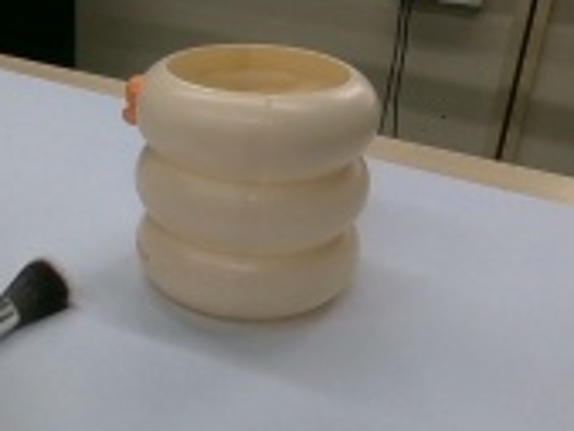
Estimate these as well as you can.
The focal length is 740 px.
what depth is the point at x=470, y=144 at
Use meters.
Around 1.614 meters.
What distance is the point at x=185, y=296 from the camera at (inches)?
I'd estimate 12.4 inches.
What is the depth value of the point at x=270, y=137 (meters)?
Depth: 0.276 meters.
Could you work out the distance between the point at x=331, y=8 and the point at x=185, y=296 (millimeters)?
Roughly 1370 millimeters.
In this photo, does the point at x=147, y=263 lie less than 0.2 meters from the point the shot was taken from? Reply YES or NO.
NO.
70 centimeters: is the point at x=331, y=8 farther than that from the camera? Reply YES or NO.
YES.
